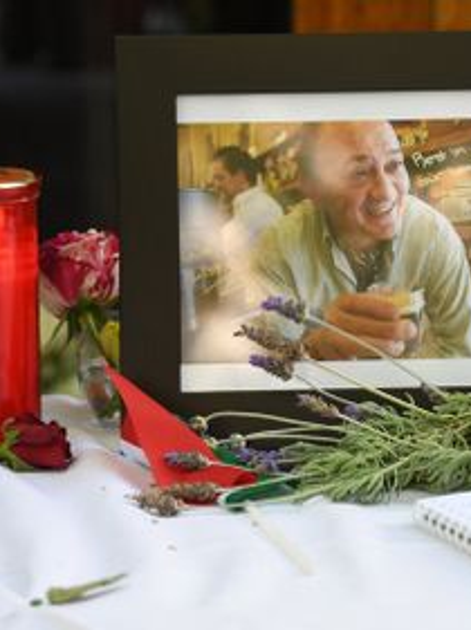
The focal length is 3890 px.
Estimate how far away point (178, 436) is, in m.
2.816
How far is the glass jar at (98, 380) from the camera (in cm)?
296.4
